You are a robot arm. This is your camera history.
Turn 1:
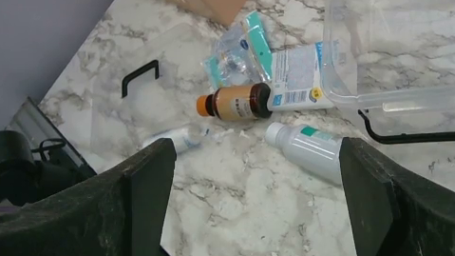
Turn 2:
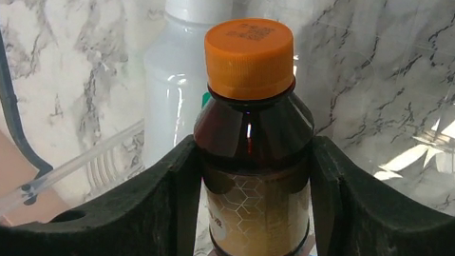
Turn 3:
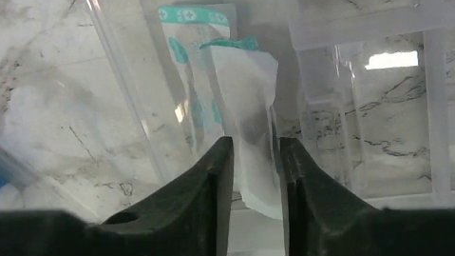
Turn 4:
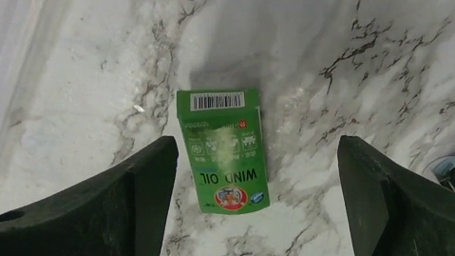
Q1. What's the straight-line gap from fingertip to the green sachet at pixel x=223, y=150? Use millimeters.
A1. 18 millimeters

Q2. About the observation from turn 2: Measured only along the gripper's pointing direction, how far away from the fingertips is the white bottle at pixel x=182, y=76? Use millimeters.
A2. 29 millimeters

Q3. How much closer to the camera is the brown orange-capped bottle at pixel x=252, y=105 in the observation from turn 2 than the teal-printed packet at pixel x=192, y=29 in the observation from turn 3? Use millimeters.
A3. 27 millimeters

